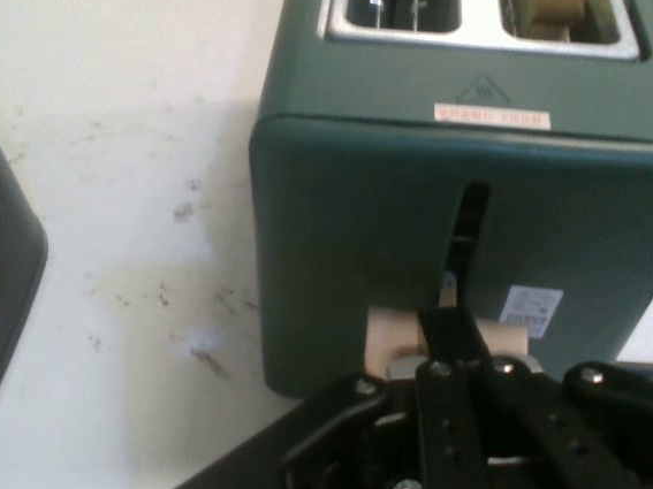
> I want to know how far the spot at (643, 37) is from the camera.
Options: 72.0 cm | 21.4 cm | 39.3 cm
21.4 cm
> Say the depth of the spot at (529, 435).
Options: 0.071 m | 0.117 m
0.117 m
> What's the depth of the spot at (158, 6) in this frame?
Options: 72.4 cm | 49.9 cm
49.9 cm
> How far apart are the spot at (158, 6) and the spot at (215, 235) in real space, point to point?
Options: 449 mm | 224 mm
224 mm
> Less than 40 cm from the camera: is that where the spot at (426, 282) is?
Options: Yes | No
Yes
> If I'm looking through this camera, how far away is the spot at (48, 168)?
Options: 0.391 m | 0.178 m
0.391 m
